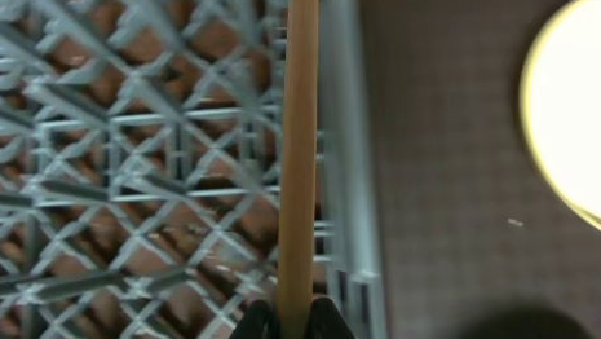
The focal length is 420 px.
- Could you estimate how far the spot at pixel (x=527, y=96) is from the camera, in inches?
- The camera is 11 in from the spot at pixel (x=527, y=96).
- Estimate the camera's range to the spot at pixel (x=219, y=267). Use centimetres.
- Close to 27 cm.
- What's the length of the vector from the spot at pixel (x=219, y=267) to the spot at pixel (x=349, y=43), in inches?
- Approximately 6 in.
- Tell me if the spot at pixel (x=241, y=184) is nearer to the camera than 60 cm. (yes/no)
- yes
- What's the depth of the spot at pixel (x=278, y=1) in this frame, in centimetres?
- I'd say 30 cm.
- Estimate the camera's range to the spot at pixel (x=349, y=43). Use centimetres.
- Somewhere near 21 cm.
